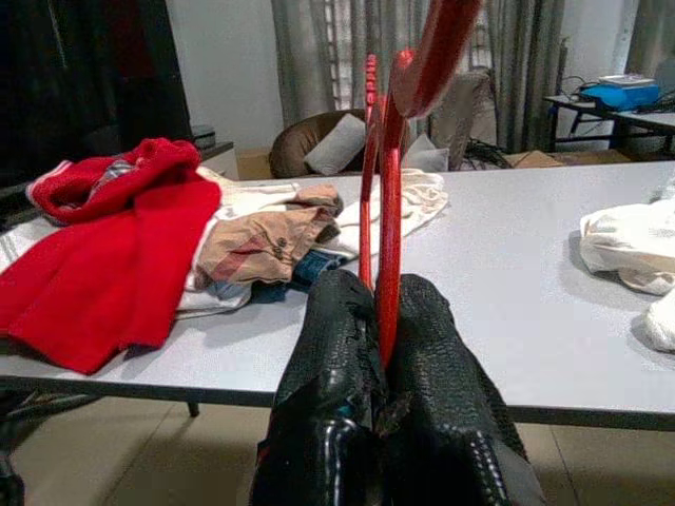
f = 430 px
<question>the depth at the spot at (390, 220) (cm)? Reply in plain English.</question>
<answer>7.6 cm or so.</answer>
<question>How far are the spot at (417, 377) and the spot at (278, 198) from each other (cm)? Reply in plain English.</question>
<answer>Approximately 46.9 cm.</answer>
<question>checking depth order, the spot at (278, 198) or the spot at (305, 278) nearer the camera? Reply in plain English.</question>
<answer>I'd say the spot at (305, 278).</answer>
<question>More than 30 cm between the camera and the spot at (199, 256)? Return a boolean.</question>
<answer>true</answer>
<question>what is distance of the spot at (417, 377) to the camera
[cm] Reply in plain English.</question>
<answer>It's 6.2 cm away.</answer>
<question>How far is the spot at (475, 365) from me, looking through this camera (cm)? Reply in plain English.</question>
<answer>Its depth is about 6.7 cm.</answer>
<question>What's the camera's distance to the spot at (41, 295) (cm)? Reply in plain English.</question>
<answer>The depth is 39.0 cm.</answer>
